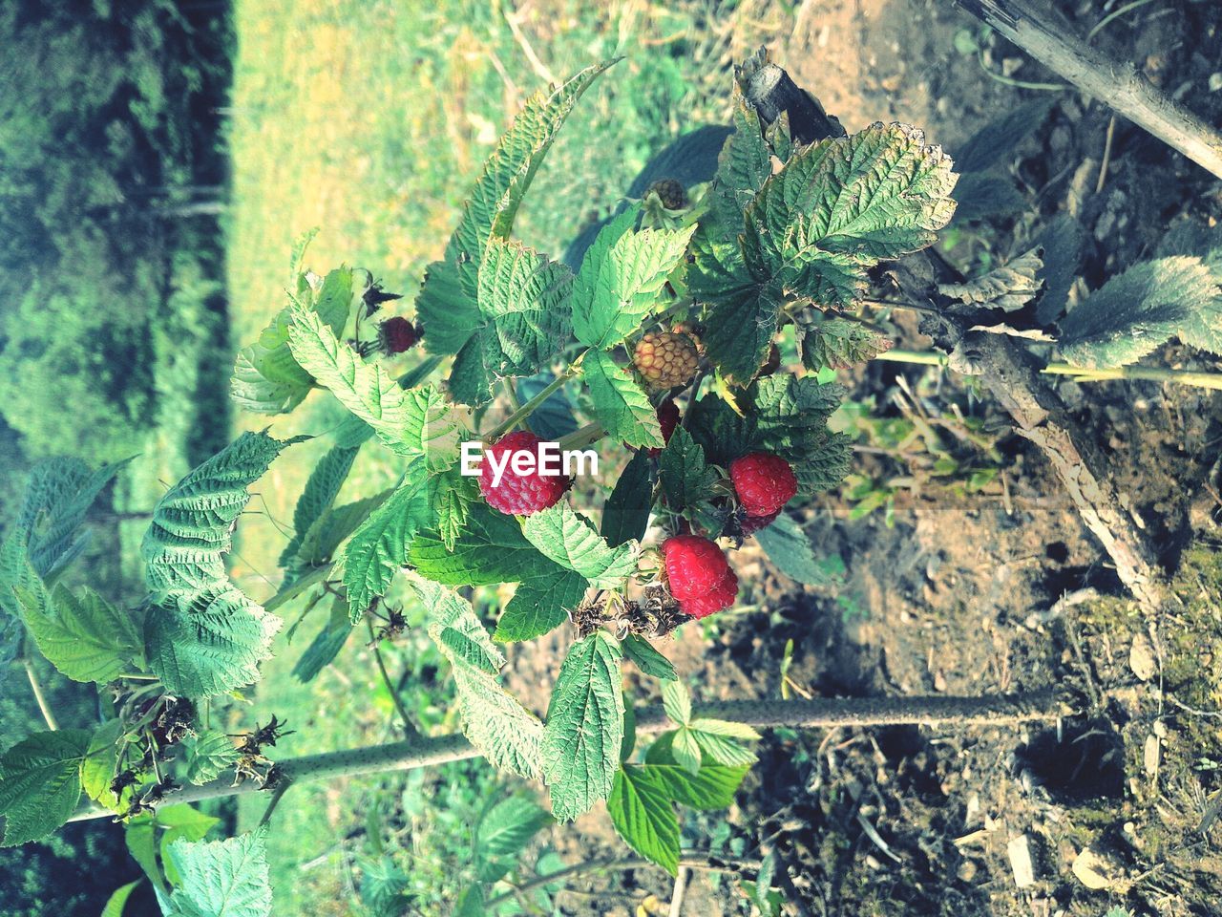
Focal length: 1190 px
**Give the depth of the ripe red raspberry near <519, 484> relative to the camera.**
23.1cm

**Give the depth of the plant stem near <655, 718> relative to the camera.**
32.3cm

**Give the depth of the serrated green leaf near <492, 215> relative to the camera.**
25.6cm

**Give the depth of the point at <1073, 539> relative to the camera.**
34.8cm

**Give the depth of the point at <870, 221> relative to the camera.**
23.1cm

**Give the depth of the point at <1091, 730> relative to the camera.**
32.6cm

